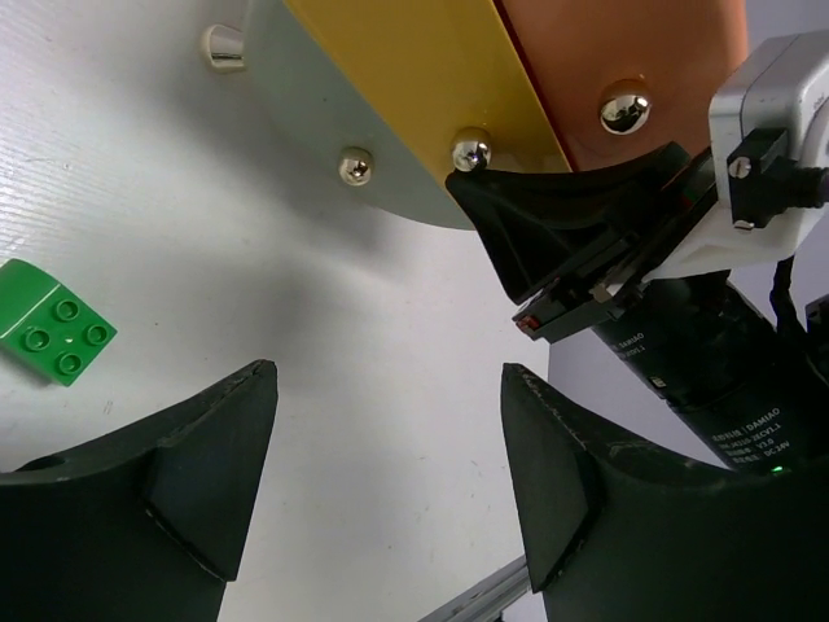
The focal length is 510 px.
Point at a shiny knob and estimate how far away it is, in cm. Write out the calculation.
Pixel: (470, 145)
Edges: (470, 128), (470, 170)
Size in the image = 170 - 128 = 42 px
Physical size ~ 2.0 cm
Depth = focal length * physical size / size in the image = 510 * 2.0 / 42 = 24.3 cm
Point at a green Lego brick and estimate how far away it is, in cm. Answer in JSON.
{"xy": [49, 329], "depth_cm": 20.8}
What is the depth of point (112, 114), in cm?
24.5
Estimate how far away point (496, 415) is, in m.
0.62
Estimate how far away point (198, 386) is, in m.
0.29
